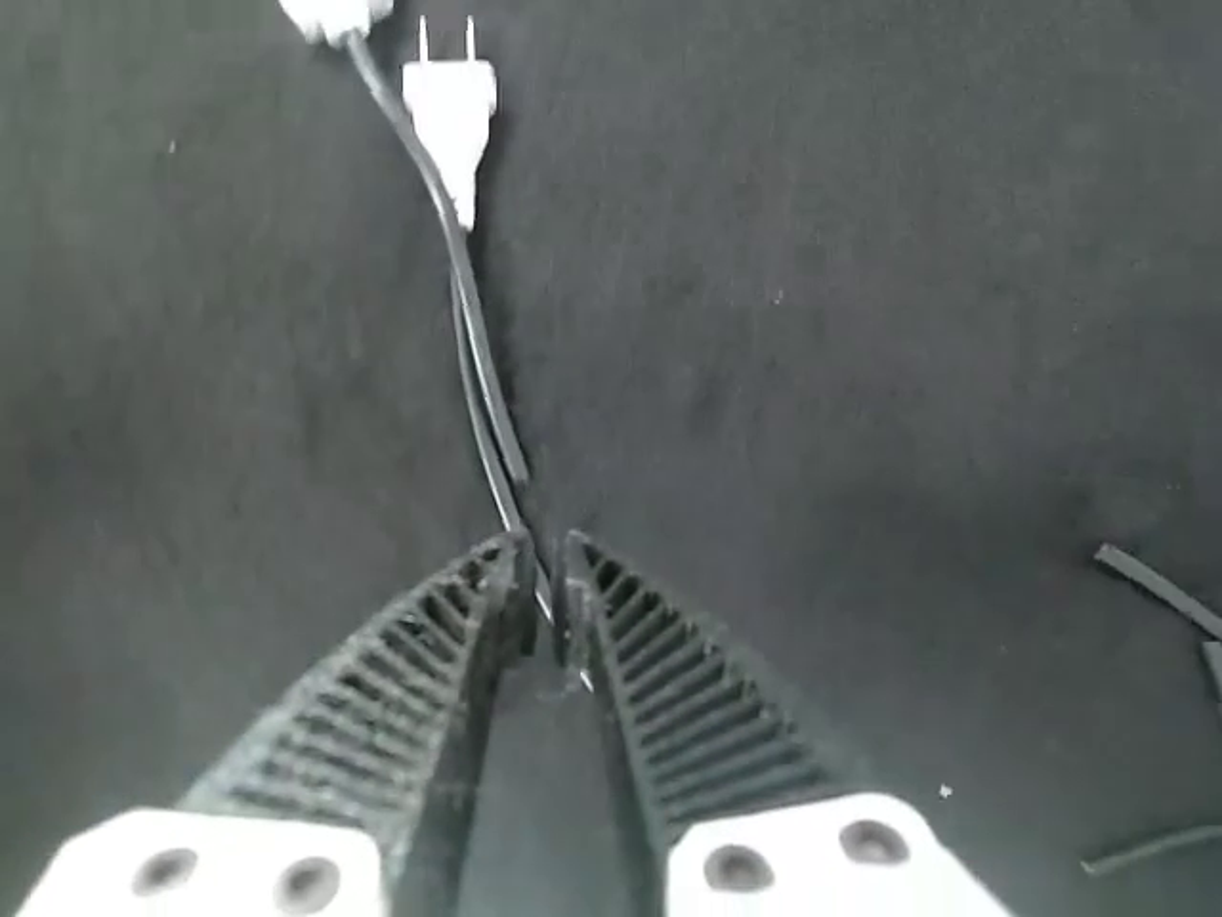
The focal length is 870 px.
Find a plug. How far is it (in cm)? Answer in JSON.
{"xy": [447, 94], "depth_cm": 22.5}
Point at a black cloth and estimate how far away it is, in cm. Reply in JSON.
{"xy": [850, 277], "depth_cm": 22.5}
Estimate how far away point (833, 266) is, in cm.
22.6
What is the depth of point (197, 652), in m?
0.219
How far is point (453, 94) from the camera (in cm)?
22.5
